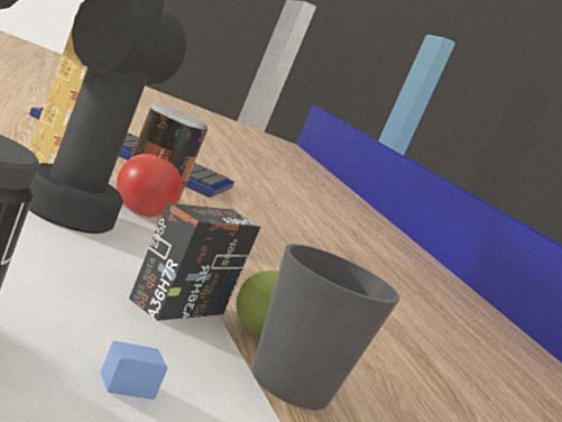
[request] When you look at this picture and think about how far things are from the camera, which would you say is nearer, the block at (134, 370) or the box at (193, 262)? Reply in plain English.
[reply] The block is nearer.
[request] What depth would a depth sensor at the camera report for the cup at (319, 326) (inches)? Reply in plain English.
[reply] About 20 in.
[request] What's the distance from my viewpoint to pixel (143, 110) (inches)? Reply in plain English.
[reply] Its depth is about 63 in.
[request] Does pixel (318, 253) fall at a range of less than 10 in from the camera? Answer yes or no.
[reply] No.
